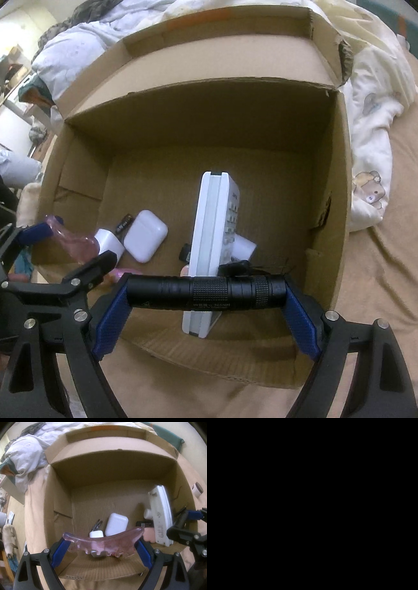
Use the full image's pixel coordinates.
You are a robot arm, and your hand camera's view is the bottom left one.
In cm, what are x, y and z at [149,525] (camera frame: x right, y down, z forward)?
(11.0, 4.5, 17.1)

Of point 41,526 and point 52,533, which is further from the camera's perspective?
point 41,526

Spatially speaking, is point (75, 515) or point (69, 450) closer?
point (69, 450)

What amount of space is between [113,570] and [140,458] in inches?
7.70

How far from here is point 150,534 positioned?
0.159 meters

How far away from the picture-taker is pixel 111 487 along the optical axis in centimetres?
20.8

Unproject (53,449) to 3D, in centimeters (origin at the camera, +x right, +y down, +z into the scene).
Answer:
(-10.7, -12.6, 12.4)

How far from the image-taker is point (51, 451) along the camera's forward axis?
0.117 meters

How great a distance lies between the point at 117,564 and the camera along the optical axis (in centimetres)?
10.4

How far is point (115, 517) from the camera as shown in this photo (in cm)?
17.0

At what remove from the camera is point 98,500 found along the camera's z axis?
0.200 m

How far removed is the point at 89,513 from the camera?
0.191m

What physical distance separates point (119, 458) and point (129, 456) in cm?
2.0

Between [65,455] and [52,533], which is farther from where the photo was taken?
[65,455]

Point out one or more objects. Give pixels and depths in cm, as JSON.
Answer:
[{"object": "white earbud case", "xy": [116, 524], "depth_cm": 16.5}, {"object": "small white charger", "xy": [96, 534], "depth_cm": 14.3}, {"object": "pink comb-shaped scraper", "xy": [104, 543], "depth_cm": 8.8}]

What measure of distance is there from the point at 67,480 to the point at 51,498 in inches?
2.83

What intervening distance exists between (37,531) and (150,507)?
0.325 metres

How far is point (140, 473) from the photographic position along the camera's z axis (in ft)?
0.602
